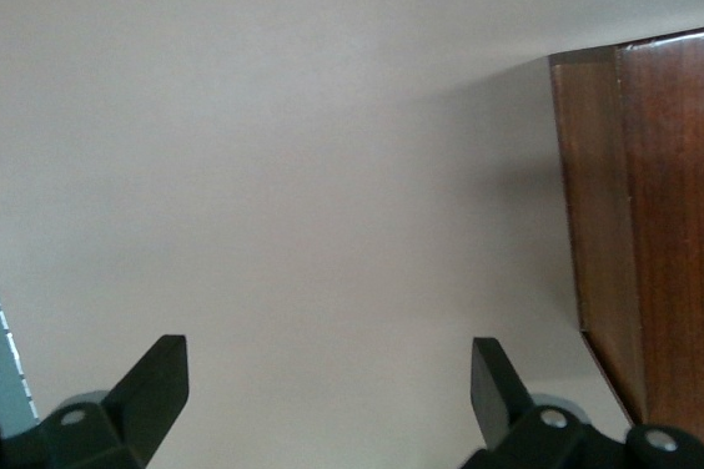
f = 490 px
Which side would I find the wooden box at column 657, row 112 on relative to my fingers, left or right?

Right.

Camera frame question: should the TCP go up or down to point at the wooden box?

Up.

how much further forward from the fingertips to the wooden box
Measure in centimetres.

About 18.7 centimeters.

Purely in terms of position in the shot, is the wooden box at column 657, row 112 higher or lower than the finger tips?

Higher.

